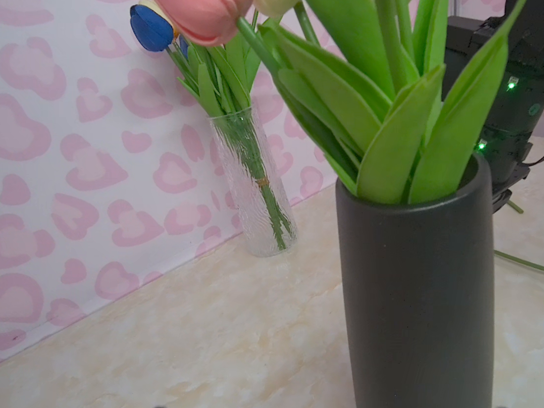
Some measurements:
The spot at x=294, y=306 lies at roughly 40.0 centimetres from the camera.
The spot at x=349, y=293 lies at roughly 16.0 centimetres from the camera.
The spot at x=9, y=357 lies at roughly 52.4 centimetres from the camera.
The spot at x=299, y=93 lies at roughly 12.7 centimetres from the camera.
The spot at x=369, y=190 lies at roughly 12.6 centimetres from the camera.
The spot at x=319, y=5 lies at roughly 11.1 centimetres from the camera.
